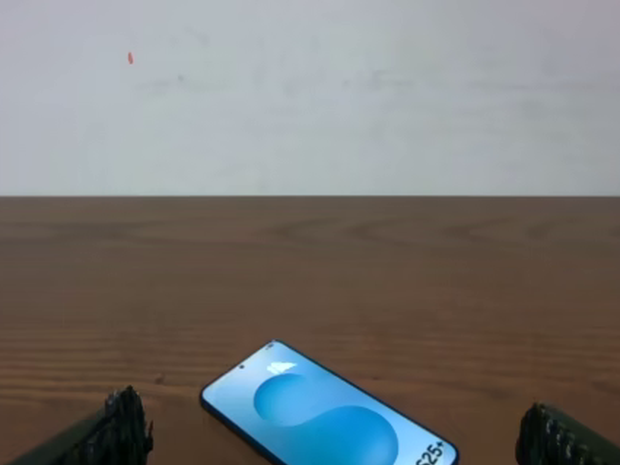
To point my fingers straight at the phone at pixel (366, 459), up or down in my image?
down
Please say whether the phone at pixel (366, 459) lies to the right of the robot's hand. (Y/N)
Y.
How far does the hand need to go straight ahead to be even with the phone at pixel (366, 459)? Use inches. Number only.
4.8
